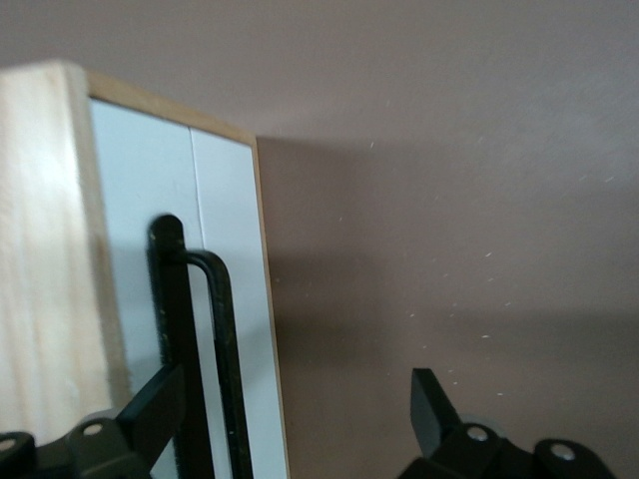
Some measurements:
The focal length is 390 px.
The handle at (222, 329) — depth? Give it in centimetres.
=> 20.8 centimetres
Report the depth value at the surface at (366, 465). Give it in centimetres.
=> 37.0 centimetres
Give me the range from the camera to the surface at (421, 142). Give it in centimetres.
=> 32.7 centimetres
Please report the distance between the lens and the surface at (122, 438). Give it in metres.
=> 0.100 metres
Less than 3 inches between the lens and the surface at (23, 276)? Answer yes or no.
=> No
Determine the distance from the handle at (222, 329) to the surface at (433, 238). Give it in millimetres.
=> 202 millimetres
